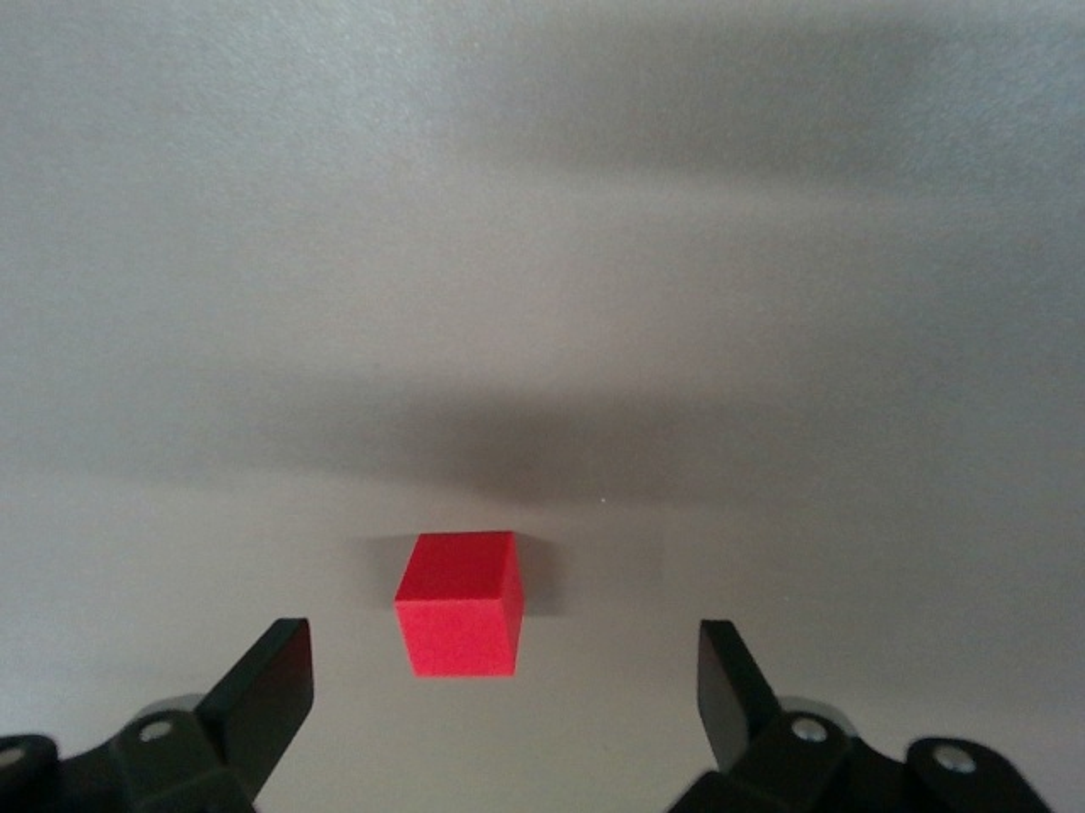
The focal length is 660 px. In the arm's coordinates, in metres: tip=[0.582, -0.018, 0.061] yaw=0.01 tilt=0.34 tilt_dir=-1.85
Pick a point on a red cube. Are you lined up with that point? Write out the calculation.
Red cube: pixel (461, 591)
Going straight down, the gripper lands at: (535, 520)
Offset right in the image ≈ -0.020 m
Offset up in the image ≈ -0.008 m
Image right, in the arm's axes = (cos(yaw), sin(yaw)) = (cos(0.01), sin(0.01)) = (1.000, 0.010)
Image up, in the arm's axes = (-sin(yaw), cos(yaw)) = (-0.010, 1.000)
Move = offset right × image right + offset up × image up = -0.020 × (1.000, 0.010) + (-0.008) × (-0.010, 1.000) = (-0.020, -0.008) m
Goal = tip + move = (0.582, -0.018) + (-0.020, -0.008) = (0.562, -0.026) m
Length of the move = √((-0.020)² + (-0.008)²) = 0.022 m
Lined up (within 0.02 m)? 0.022 ≥ 0.02, so no
